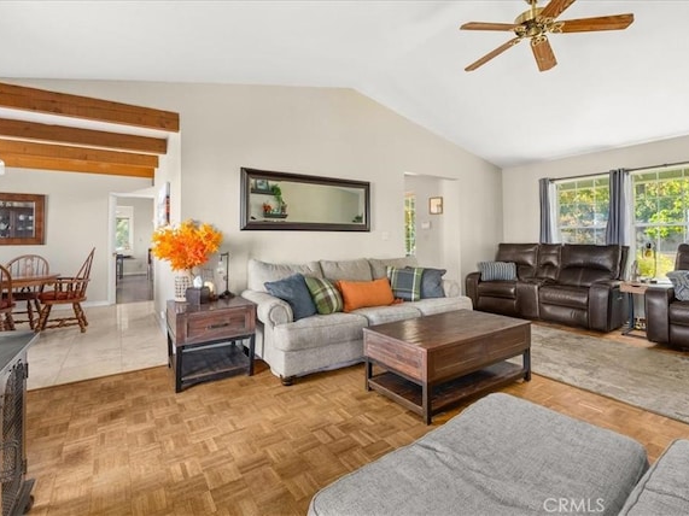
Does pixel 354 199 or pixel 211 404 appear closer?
pixel 211 404

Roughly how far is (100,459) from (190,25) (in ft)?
8.85

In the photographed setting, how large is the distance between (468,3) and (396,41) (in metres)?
0.67

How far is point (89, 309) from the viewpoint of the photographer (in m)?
6.17

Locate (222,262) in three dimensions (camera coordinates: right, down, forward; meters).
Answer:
(-1.18, 0.04, 3.57)

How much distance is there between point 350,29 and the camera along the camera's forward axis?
2888 millimetres

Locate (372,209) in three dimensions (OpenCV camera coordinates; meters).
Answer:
(0.36, -0.63, 4.62)

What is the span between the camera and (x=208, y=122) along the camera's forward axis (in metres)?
3.56

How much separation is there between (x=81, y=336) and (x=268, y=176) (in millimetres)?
2917

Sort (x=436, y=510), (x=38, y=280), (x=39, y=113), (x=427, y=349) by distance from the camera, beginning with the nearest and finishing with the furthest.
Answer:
(x=436, y=510) < (x=427, y=349) < (x=39, y=113) < (x=38, y=280)

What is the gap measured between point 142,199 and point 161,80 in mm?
7962

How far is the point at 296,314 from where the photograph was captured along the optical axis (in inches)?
119

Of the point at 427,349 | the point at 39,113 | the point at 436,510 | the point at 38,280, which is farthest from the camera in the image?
the point at 38,280

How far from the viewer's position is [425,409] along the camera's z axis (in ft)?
7.21

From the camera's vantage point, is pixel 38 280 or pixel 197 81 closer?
pixel 197 81

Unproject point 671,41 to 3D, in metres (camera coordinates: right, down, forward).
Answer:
(2.61, -1.73, 2.78)

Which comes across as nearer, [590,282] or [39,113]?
[39,113]

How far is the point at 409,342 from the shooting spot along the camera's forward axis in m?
2.33

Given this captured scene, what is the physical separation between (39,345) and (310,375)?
3140 millimetres

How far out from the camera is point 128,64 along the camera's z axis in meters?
2.94

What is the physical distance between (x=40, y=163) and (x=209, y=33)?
461cm

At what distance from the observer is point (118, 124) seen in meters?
3.45

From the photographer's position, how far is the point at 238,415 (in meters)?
2.37
